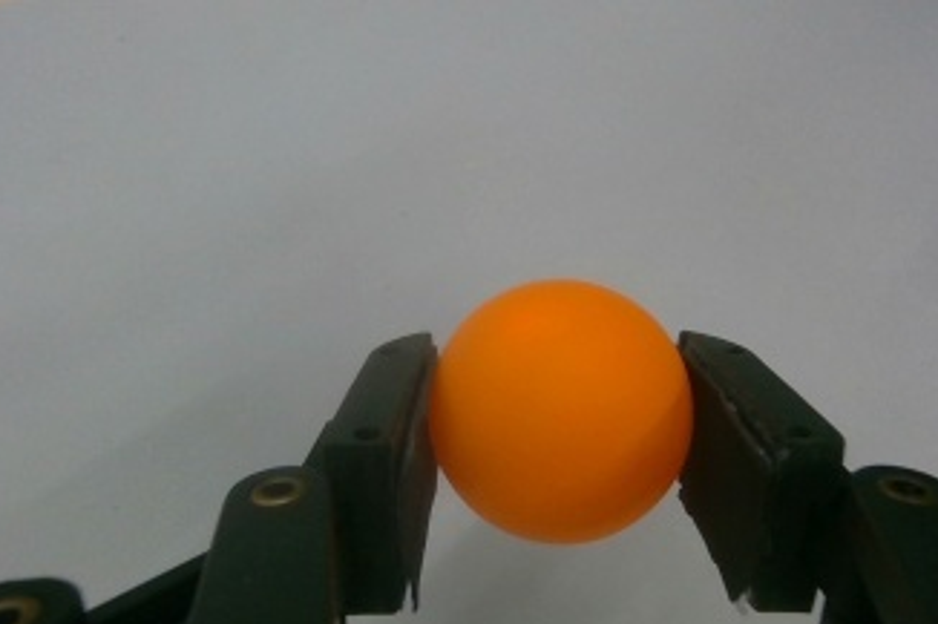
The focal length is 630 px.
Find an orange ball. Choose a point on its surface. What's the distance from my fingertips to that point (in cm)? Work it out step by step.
Where the fingertips would meet: pixel (551, 381), depth ≈ 11.2 cm
Orange ball: pixel (559, 415), depth ≈ 6.9 cm
Forward = object depth - fingertip depth = 6.9 - 11.2 = -4.3 cm
Right of the fingertips ≈ -0.3 cm
Down from the fingertips ≈ 0.1 cm
Total distance = √(forward² + right² + down²) = √((-4.3)² + (-0.3)² + 0.1²) = 4.3 cm
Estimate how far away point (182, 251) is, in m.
0.185
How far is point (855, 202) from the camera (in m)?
0.253
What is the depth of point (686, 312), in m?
0.207
